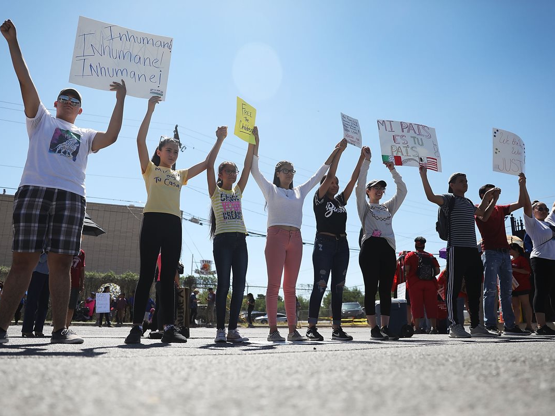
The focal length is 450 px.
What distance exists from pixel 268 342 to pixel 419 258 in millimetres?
4234

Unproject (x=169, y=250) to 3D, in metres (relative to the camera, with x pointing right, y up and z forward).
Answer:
(-1.00, -0.40, 4.18)

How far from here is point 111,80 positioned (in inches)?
179

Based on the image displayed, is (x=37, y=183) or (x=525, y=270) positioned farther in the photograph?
(x=525, y=270)

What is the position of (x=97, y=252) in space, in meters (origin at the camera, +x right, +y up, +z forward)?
(-15.46, -3.82, 38.76)

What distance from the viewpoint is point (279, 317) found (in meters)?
36.9

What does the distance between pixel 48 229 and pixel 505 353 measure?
3.13 metres

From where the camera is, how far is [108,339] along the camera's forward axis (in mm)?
4783

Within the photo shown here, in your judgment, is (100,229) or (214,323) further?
(214,323)

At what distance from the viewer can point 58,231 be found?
3380 mm

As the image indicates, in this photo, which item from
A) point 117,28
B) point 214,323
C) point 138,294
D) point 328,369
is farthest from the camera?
point 214,323

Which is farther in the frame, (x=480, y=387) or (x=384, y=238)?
(x=384, y=238)

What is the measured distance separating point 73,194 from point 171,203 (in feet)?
3.09

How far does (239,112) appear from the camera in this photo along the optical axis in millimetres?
5605

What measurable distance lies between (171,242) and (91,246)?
37.7 meters

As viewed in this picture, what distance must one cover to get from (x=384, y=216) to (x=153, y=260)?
120 inches

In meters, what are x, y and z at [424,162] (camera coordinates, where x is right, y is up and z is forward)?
(2.19, 0.68, 6.78)

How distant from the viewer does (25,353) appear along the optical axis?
2354 millimetres

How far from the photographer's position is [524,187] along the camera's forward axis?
6512mm

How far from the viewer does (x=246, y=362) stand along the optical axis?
2.04m

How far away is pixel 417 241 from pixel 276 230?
4.86 meters

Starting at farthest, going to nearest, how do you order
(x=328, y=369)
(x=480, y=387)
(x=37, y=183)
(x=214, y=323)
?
(x=214, y=323)
(x=37, y=183)
(x=328, y=369)
(x=480, y=387)

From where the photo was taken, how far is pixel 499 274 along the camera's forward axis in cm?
625
